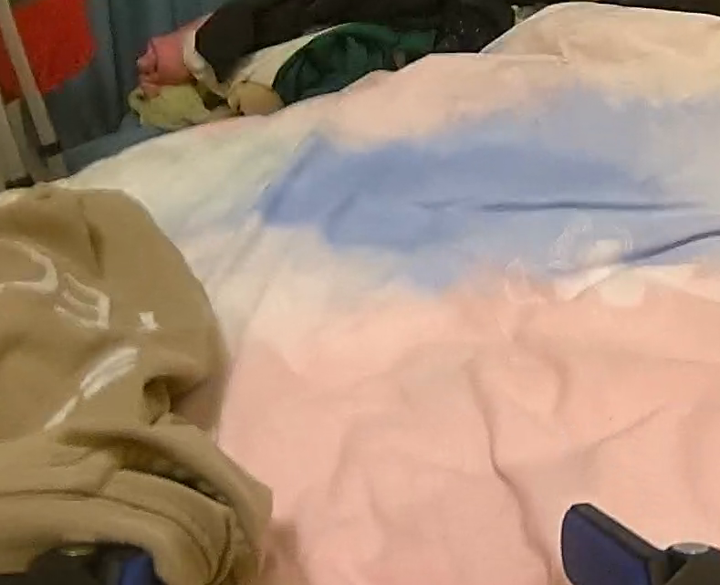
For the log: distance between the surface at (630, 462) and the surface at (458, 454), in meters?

0.069 meters

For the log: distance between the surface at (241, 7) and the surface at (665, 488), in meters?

1.203 meters

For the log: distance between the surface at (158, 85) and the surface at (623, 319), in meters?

1.248 meters

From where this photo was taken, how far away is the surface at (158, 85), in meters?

1.341 meters

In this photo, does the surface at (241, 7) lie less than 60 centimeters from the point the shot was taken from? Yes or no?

No

